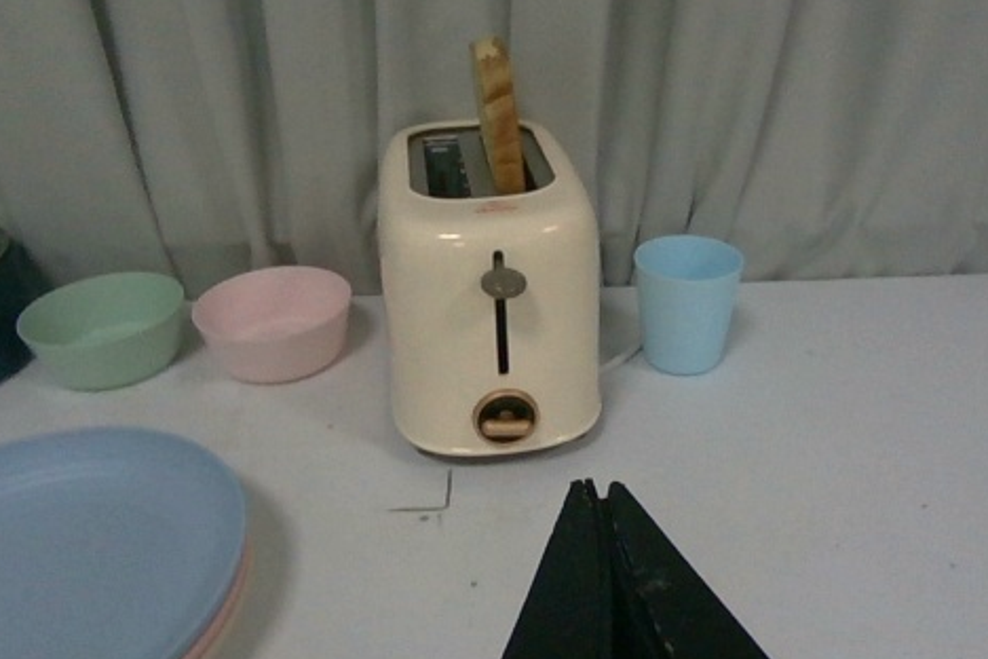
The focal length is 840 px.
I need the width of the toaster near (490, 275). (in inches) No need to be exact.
Around 5 in across.

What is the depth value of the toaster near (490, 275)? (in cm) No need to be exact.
About 44 cm from the camera.

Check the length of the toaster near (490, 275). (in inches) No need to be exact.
Estimated 7 in.

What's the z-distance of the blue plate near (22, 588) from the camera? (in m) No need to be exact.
It's roughly 0.44 m from the lens.

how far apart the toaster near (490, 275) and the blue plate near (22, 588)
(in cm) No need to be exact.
Approximately 30 cm.

